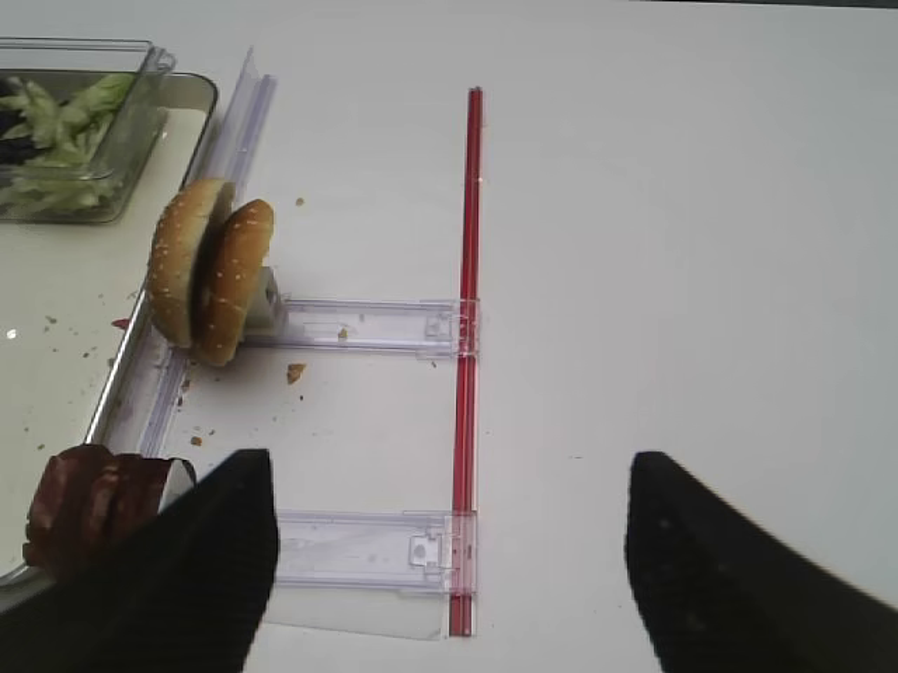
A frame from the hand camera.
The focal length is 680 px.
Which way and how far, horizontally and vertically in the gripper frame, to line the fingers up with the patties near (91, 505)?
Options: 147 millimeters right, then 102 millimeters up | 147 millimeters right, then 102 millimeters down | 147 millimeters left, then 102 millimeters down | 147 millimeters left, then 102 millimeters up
147 millimeters left, then 102 millimeters down
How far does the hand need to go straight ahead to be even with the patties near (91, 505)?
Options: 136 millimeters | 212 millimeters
136 millimeters
